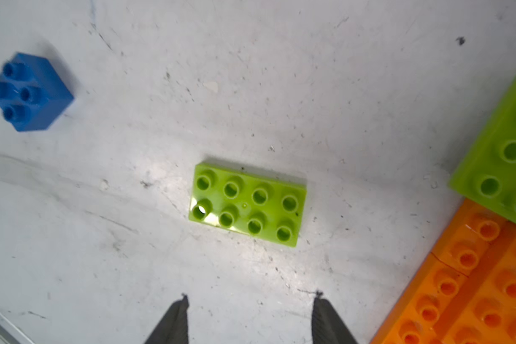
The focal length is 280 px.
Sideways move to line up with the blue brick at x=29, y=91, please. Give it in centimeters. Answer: left by 13.1 cm
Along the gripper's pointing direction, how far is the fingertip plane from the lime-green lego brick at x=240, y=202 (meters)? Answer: 0.065 m
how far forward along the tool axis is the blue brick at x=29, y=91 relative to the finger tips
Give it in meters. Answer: 0.098 m
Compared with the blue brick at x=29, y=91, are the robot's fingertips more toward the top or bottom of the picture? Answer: bottom
